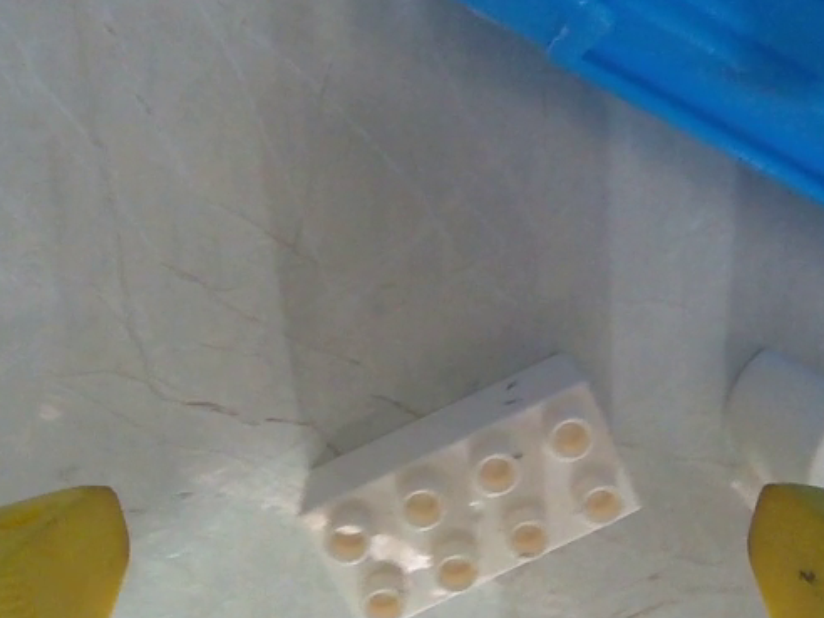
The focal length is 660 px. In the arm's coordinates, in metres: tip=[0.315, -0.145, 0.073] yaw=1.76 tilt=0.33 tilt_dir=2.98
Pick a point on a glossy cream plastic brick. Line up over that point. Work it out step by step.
Glossy cream plastic brick: at (464, 496)
Spot straight below the gripper: (405, 394)
Error right in the picture: about 0.009 m
Error up in the picture: about -0.015 m
Picture right, in the arm's axes = (cos(yaw), sin(yaw)) = (cos(1.76), sin(1.76)) = (-0.188, 0.982)
Picture up, in the arm's axes = (-sin(yaw), cos(yaw)) = (-0.982, -0.188)
Move = error right * picture right + error up * picture up = 0.009 * (-0.188, 0.982) + (-0.015) * (-0.982, -0.188) = (0.013, 0.012) m
Target = tip + move = (0.315, -0.145) + (0.013, 0.012) = (0.328, -0.133) m
Length of the move = sqrt(0.013^2 + 0.012^2) = 0.018 m
Lined up to begin with (within 0.02 m)? 0.018 < 0.02, so yes
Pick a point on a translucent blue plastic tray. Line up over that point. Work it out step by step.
Translucent blue plastic tray: at (784, 10)
Spot straight below the gripper: (405, 394)
Error right in the picture: about 0.045 m
Error up in the picture: about 0.070 m
Picture right, in the arm's axes = (cos(yaw), sin(yaw)) = (cos(1.76), sin(1.76)) = (-0.188, 0.982)
Picture up, in the arm's axes = (-sin(yaw), cos(yaw)) = (-0.982, -0.188)
Move = error right * picture right + error up * picture up = 0.045 * (-0.188, 0.982) + 0.070 * (-0.982, -0.188) = (-0.077, 0.031) m
Target = tip + move = (0.315, -0.145) + (-0.077, 0.031) = (0.238, -0.114) m
Length of the move = sqrt((-0.077)^2 + 0.031^2) = 0.083 m
Lined up to begin with (within 0.02 m)? 0.083 >= 0.02, so no
